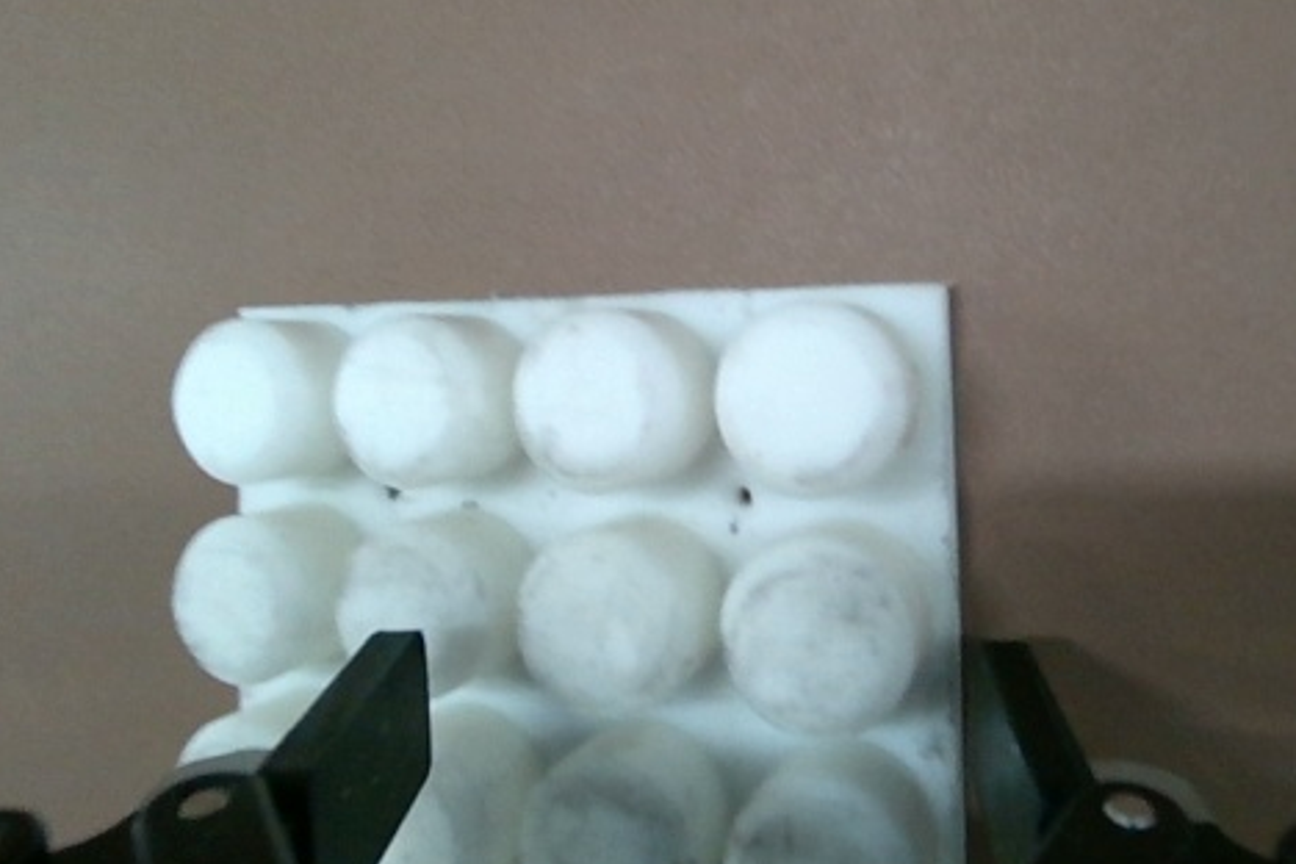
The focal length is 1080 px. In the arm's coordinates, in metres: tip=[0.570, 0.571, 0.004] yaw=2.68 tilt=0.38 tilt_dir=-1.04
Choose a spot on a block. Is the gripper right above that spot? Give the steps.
Block: at (657, 516)
Where the gripper would land: (709, 674)
Gap right in the image ≈ -0.007 m
Gap up in the image ≈ 0.025 m
Image right, in the arm's axes = (cos(yaw), sin(yaw)) = (cos(2.68), sin(2.68)) = (-0.895, 0.445)
Image up, in the arm's axes = (-sin(yaw), cos(yaw)) = (-0.445, -0.895)
Move = gap right × image right + gap up × image up = -0.007 × (-0.895, 0.445) + 0.025 × (-0.445, -0.895) = (-0.005, -0.025) m
New position = tip + move = (0.570, 0.571) + (-0.005, -0.025) = (0.565, 0.546) m
Distance to move = √((-0.005)² + (-0.025)²) = 0.025 m
Lined up (within 0.02 m)? 0.025 ≥ 0.02, so no
